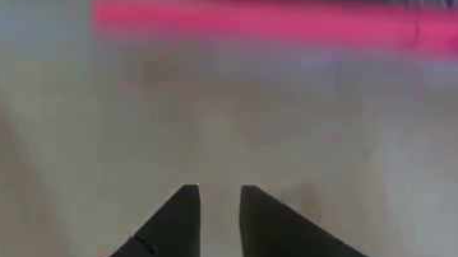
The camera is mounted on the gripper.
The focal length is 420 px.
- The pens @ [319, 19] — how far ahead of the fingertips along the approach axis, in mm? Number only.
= 18
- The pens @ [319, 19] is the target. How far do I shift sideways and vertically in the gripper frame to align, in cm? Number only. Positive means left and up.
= [-2.6, 4.5]
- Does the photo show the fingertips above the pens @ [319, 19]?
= no
